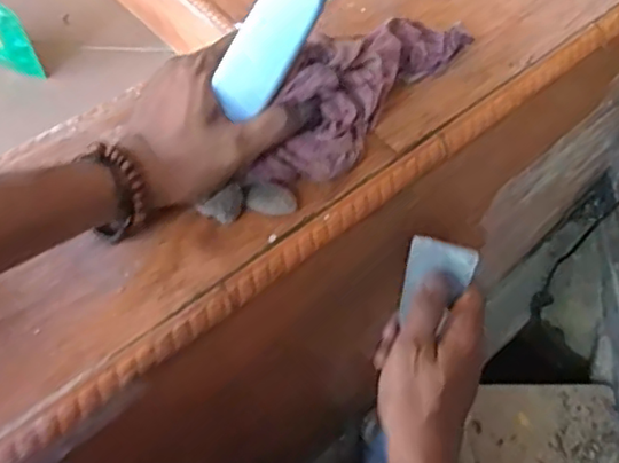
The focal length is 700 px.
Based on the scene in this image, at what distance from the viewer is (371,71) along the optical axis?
475mm

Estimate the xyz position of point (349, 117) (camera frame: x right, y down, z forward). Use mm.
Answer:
(27, -79, 477)

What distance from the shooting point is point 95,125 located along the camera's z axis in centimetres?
53.4

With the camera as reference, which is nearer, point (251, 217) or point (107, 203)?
point (107, 203)

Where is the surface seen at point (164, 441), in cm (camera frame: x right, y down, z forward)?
(-10.5, 15.3, 52.8)

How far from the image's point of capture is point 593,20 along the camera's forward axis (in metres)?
0.583

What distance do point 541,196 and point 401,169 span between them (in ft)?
1.121

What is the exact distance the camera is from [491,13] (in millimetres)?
589

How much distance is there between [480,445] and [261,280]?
1.640ft

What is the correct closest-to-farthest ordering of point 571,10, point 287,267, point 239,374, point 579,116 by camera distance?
1. point 287,267
2. point 239,374
3. point 571,10
4. point 579,116

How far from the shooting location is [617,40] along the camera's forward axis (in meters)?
0.604

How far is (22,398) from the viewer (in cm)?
41.7

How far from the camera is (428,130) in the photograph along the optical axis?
51.9 centimetres

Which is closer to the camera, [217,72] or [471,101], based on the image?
[217,72]

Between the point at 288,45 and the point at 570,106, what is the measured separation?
0.349 m

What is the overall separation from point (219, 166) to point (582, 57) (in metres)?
0.343

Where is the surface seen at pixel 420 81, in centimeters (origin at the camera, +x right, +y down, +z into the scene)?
(8.8, -11.9, 54.3)

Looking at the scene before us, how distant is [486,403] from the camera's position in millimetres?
866

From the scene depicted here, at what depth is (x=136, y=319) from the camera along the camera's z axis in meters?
0.441

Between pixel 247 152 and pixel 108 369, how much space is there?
0.498 ft

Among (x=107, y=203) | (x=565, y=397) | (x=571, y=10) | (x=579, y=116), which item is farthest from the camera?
(x=565, y=397)

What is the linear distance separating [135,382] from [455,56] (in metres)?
0.345

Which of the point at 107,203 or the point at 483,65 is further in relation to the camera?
the point at 483,65
